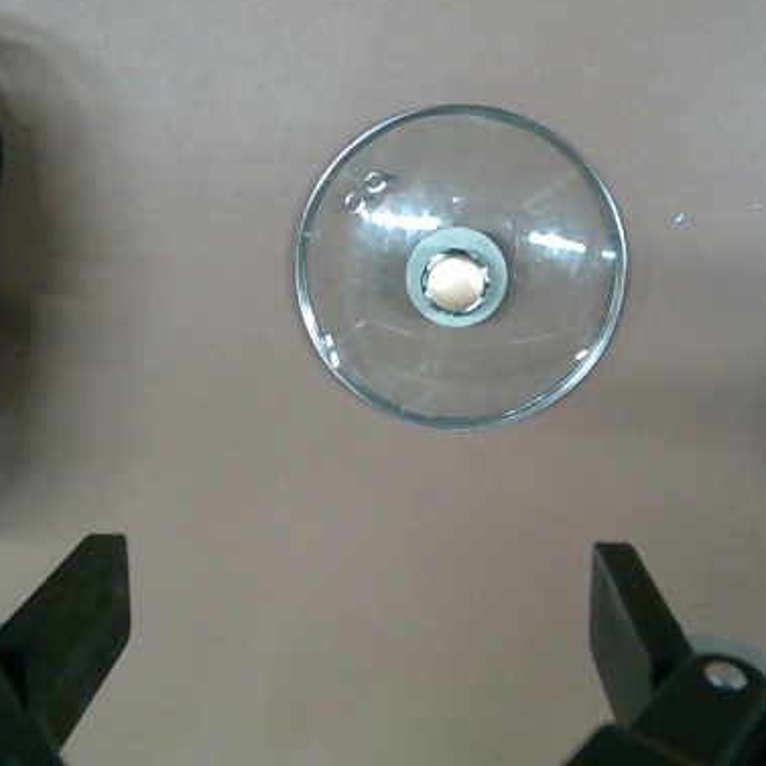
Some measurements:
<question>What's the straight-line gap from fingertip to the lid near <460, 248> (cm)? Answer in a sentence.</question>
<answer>It measures 38.6 cm.</answer>
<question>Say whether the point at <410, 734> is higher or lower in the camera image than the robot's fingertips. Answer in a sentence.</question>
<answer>The point at <410, 734> is lower in the camera image.</answer>
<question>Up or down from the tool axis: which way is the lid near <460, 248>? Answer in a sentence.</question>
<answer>It's up in the gripper's frame.</answer>
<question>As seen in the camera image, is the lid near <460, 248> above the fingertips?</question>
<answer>Yes.</answer>
